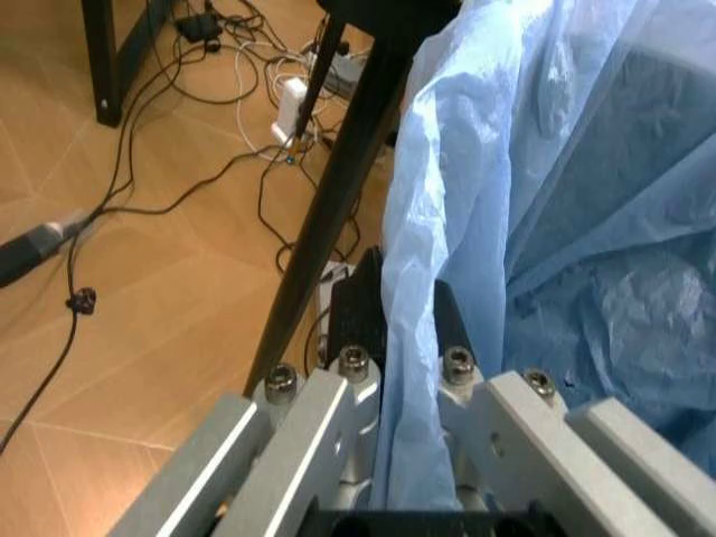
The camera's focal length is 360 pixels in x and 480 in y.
- more distant: the spot at 103,113 or the spot at 34,511: The spot at 103,113
- camera-to-spot at 349,47 distance: 181.2 cm
- camera range to the spot at 166,337: 82.8 cm
- the spot at 290,62 or the spot at 151,359 in front: The spot at 151,359
- depth at the spot at 197,319: 87.7 cm
